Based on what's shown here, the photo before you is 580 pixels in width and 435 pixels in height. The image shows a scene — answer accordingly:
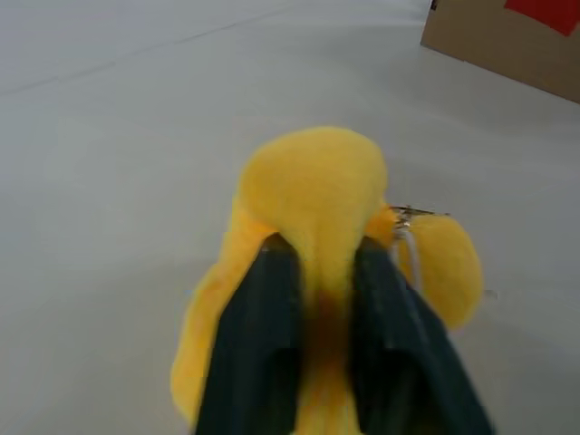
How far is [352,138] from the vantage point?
0.102 m

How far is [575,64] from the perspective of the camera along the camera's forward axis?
9.64 inches

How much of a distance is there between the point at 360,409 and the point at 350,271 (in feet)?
0.083

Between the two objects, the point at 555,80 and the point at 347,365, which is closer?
the point at 347,365

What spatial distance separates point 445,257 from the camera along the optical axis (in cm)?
10.1

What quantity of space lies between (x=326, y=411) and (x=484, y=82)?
0.293 meters

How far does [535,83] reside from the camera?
26.7 cm

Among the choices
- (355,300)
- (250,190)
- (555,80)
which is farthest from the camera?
(555,80)

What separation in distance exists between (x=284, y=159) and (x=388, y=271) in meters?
0.039

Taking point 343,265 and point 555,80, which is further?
point 555,80

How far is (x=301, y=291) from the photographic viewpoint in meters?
0.062

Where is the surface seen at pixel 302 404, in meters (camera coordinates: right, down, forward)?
(0.002, 0.037, 0.071)

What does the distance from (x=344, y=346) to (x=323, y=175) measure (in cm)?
3.8

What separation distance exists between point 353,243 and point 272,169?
2.8 cm

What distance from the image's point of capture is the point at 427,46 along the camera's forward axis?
0.999ft

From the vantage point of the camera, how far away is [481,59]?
0.927 ft

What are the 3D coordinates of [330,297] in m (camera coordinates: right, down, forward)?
(0.008, 0.016, 0.071)

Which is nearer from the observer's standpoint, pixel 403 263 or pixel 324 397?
pixel 324 397

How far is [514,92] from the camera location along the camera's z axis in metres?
0.273

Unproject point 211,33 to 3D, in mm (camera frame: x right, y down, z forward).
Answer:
(-69, -163, 310)

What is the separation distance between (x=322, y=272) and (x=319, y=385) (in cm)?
2.3

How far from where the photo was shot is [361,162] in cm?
9.1

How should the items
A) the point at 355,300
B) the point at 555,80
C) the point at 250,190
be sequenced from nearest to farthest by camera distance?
the point at 355,300 → the point at 250,190 → the point at 555,80
